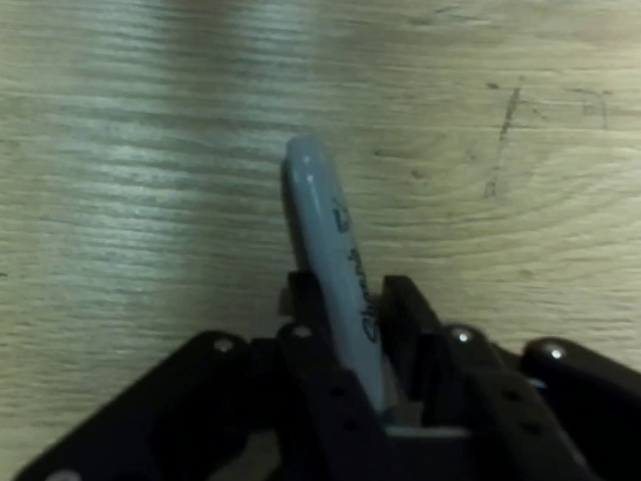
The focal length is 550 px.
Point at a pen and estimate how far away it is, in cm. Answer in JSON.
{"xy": [323, 220], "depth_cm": 16.6}
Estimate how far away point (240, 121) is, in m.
0.185
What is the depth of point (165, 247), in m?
0.175
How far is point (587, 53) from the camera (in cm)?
20.1
